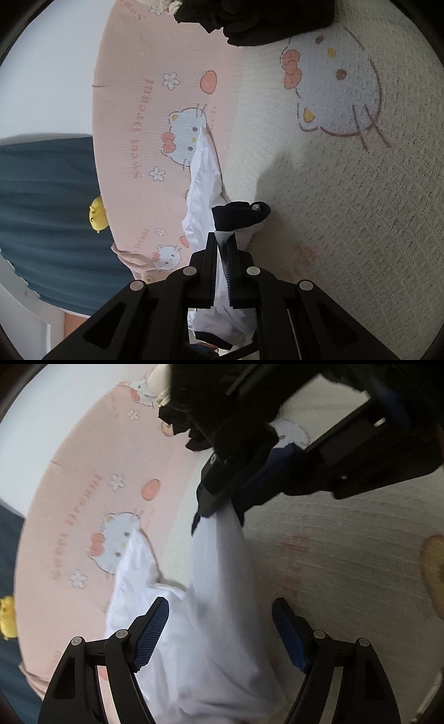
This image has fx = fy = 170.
Which one is deeper in the image, the yellow toy located at (97, 214) or the point at (95, 148)? -> yellow toy located at (97, 214)
Which one is deeper in the image, the point at (110, 183) or the point at (94, 112)? -> point at (110, 183)
Which one is deeper in the image, the point at (150, 287) or the point at (265, 125)? -> point at (265, 125)
Which one is deeper in the image, the point at (316, 274) or the point at (200, 303)? -> point at (316, 274)
Q: distance between the yellow toy located at (97, 214) and the point at (265, 125), in cm? -> 78.6
The point at (110, 183) and the point at (95, 148): distance, in cm? -> 15.2
Distance, the point at (150, 287) to the point at (94, 112), in cm? -> 60.4
